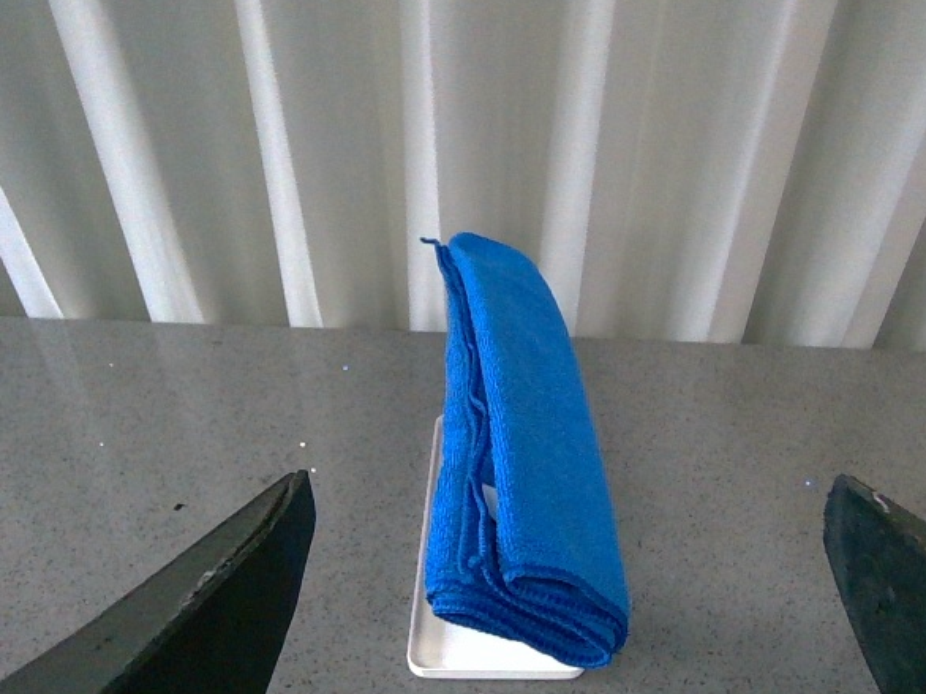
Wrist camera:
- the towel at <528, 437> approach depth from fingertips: 0.19 m
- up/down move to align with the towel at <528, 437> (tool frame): down 0.13 m
